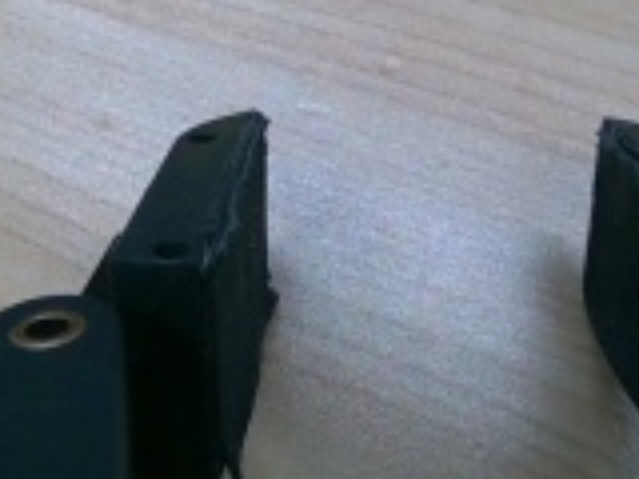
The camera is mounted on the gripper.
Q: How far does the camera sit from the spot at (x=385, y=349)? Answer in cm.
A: Approximately 10.7 centimeters.
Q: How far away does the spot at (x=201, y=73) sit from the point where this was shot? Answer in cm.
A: That's 12.5 centimeters.
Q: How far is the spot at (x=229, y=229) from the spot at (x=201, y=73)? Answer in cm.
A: Straight line: 5.7 centimeters.
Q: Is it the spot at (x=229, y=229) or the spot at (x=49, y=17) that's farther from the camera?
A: The spot at (x=49, y=17), by depth.
